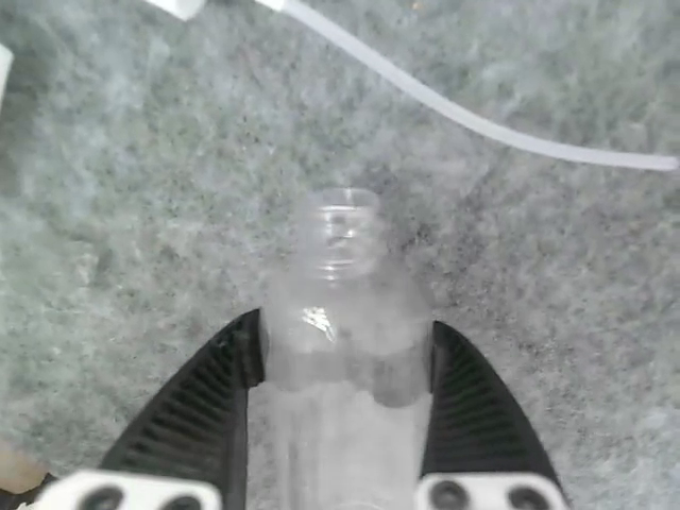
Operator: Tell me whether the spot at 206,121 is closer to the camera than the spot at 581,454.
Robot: Yes.
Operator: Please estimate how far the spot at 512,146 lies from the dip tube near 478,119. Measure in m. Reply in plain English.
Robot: Around 0.012 m.
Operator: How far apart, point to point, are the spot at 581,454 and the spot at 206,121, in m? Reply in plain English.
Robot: I'd say 0.156 m.
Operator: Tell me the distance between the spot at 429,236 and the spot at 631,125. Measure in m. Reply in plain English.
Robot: That's roughly 0.059 m.
